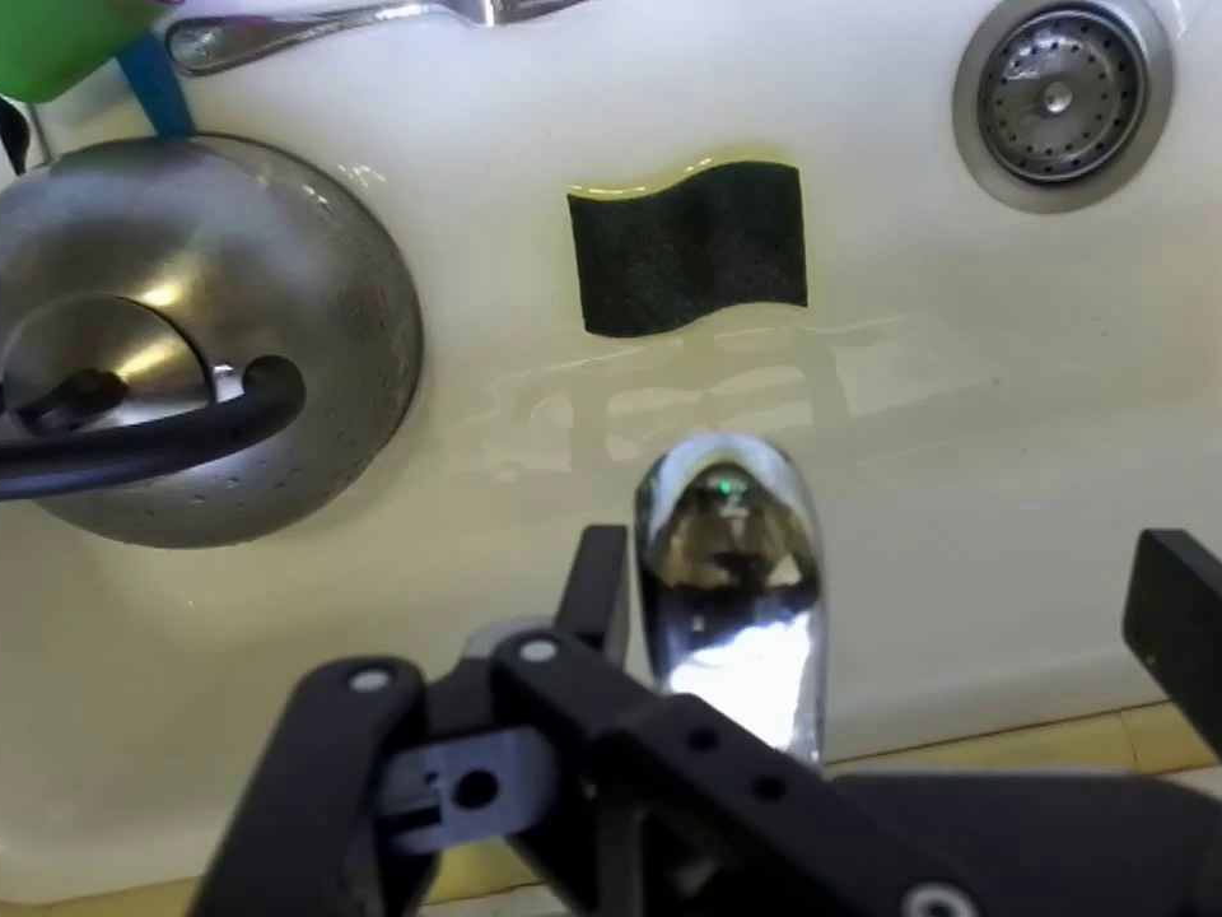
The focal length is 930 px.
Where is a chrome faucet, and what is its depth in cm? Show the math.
Pixel: (730, 549)
Edge pixels: (640, 605), (823, 595)
Apparent span = √((823 - 640)² + (605 - 595)²) = 183 px
Actual span ≈ 2.8 cm
Depth = focal length · actual span / apparent span = 930 · 2.8 / 183 = 14.2 cm
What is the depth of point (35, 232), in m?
0.375
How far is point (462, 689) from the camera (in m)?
0.115
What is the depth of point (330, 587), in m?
0.538
